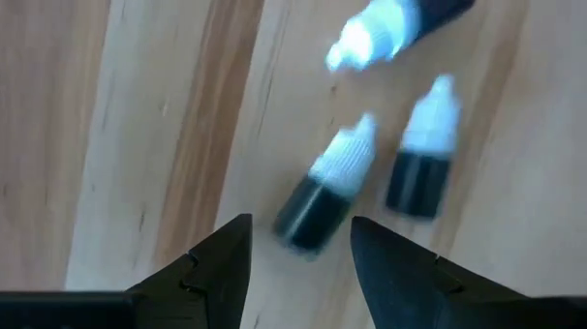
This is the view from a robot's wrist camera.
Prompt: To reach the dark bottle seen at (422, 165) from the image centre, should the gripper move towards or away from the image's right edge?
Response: towards

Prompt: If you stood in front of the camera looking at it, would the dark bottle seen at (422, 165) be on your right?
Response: no

